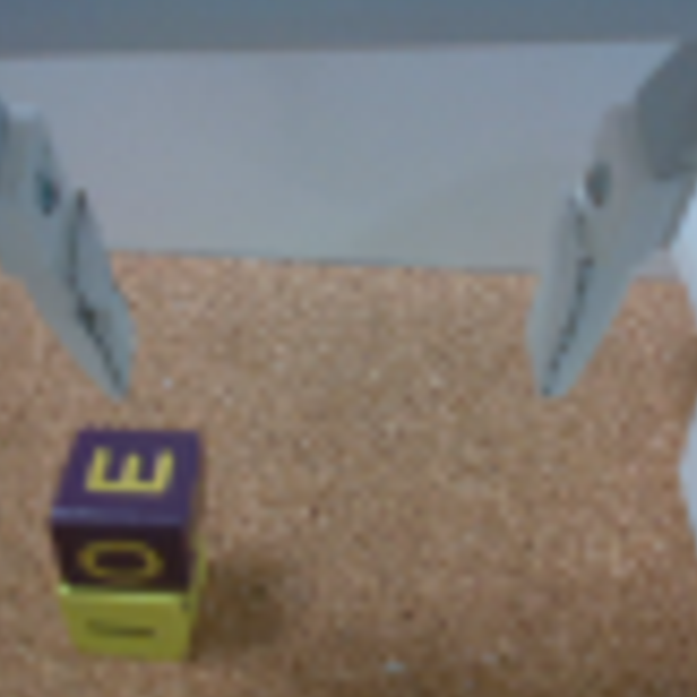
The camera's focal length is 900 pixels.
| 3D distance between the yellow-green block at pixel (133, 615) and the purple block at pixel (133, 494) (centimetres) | 4.7 |
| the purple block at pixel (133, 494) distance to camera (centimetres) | 24.4 |
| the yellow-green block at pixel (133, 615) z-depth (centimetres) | 27.0 |
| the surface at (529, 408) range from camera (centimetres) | 36.3 |
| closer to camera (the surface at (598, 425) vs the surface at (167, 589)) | surface at (167, 589) |
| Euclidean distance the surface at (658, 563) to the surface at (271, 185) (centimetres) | 22.3 |
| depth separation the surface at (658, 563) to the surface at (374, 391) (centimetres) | 5.4 |
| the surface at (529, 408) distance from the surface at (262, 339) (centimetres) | 11.5 |
